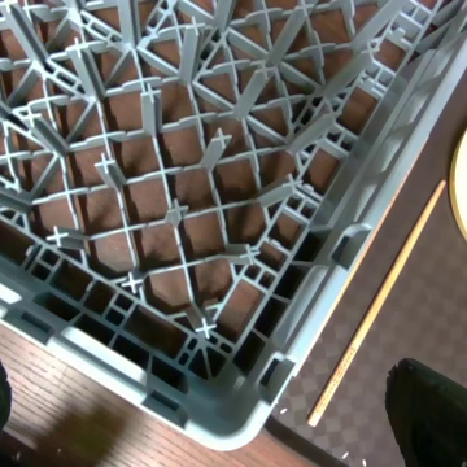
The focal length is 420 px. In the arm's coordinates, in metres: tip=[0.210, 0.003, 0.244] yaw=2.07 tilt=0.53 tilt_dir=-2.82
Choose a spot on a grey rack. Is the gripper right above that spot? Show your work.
Grey rack: at (68, 213)
Where the gripper would land: (160, 296)
Gap right in the picture ~ -0.076 m
Gap up in the picture ~ 0.066 m
Picture right, in the arm's axes = (cos(yaw), sin(yaw)) = (cos(2.07), sin(2.07)) = (-0.479, 0.878)
Picture up, in the arm's axes = (-sin(yaw), cos(yaw)) = (-0.878, -0.479)
Move = gap right * picture right + gap up * picture up = -0.076 * (-0.479, 0.878) + 0.066 * (-0.878, -0.479) = (-0.022, -0.098) m
New position = tip + move = (0.210, 0.003) + (-0.022, -0.098) = (0.188, -0.095) m
Length of the move = sqrt((-0.022)**2 + (-0.098)**2) = 0.100 m
Lined up (within 0.02 m)? 0.100 >= 0.02, so no
